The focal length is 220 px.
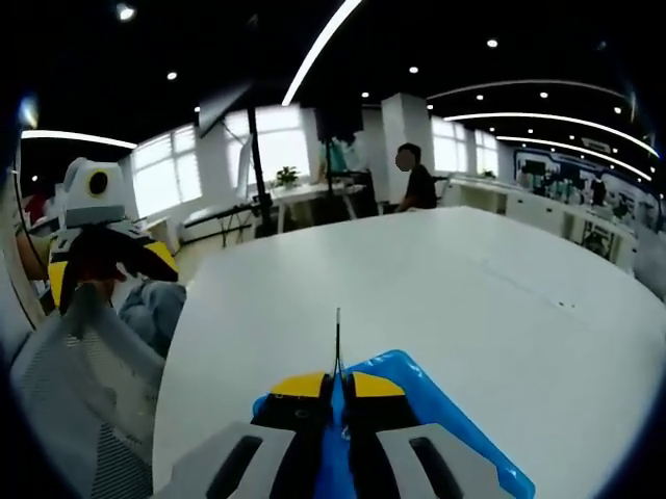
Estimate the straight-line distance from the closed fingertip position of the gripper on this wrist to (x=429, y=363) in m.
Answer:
0.130

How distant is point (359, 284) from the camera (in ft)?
1.212

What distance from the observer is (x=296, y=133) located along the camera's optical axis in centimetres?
361.7

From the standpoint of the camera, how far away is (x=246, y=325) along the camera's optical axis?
0.286m

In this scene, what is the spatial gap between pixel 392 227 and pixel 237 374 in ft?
1.936

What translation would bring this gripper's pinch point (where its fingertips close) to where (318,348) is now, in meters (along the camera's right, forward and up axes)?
(-0.024, 0.117, -0.033)

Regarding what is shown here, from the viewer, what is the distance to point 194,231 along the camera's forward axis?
3.605 metres

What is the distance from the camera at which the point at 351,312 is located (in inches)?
11.85

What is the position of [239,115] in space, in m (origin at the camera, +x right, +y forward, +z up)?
(-1.803, 3.115, 2.831)

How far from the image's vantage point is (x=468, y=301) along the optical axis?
287 millimetres

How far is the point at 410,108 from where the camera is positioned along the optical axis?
2.936 meters

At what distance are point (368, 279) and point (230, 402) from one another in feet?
0.950

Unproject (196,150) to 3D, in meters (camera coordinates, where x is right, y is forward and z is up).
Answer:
(-2.616, 3.072, 2.183)

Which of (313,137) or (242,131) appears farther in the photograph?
(313,137)

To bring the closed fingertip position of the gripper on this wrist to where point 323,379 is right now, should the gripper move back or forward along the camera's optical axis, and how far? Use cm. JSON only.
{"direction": "back", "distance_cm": 3.4}

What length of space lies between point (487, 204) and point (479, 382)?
3415 mm

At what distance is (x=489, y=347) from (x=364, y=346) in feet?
0.503

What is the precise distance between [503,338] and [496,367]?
0.052 meters

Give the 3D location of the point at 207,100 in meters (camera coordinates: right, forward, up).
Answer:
(-0.583, 0.651, 0.756)

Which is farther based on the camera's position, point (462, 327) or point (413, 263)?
point (413, 263)

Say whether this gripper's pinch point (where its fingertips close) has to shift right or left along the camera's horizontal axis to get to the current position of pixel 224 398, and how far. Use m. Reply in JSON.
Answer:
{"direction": "left", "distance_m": 0.119}

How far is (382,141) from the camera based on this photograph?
4015mm

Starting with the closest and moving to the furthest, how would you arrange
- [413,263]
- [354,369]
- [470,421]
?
[470,421] < [354,369] < [413,263]

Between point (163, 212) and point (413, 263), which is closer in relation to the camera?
point (413, 263)

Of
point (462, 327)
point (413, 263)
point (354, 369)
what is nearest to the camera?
point (354, 369)

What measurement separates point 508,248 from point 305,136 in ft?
13.857

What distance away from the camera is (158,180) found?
2.952 meters
